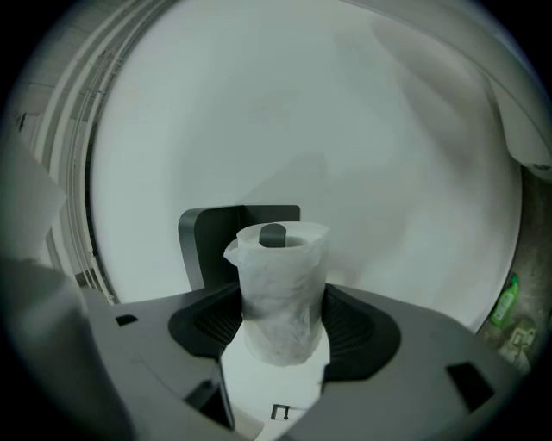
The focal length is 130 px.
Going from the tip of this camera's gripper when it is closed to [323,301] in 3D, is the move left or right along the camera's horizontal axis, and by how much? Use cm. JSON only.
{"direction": "right", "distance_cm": 4.0}

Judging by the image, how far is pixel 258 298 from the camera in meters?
0.07

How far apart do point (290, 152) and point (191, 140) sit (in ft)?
0.61

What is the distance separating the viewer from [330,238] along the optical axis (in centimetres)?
17.6

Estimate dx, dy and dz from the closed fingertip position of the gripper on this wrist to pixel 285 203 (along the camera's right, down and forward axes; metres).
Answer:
(0.019, -0.075, 0.073)

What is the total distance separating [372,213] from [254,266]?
176 mm

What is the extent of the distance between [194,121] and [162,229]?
235mm

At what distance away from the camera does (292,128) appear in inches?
6.30

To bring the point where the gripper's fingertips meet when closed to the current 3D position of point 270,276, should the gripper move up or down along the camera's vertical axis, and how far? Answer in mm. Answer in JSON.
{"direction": "up", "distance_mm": 21}

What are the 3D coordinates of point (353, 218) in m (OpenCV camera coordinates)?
(0.106, -0.002, 0.167)

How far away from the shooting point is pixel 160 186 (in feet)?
0.72

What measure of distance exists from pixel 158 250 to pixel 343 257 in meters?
0.40

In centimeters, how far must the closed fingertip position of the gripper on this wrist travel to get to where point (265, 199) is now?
11.3

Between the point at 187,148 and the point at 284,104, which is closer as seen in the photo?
the point at 284,104

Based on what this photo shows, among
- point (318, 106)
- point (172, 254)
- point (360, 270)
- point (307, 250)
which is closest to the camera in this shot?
point (307, 250)

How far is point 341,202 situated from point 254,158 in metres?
0.14

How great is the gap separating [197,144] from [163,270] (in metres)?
0.31

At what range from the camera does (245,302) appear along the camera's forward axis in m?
0.08

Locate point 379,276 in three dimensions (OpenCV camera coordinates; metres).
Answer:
(0.167, 0.093, 0.170)

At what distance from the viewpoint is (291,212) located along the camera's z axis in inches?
6.98

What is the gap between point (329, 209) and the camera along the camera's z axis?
0.17 metres

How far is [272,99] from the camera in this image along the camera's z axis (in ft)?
0.51

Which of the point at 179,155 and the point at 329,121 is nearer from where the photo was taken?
the point at 329,121

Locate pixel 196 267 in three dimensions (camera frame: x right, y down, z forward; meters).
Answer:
(-0.074, 0.044, 0.103)

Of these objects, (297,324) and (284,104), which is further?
(284,104)

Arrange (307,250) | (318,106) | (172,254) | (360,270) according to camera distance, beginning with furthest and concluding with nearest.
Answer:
(172,254), (360,270), (318,106), (307,250)

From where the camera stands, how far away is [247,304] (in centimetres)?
7.8
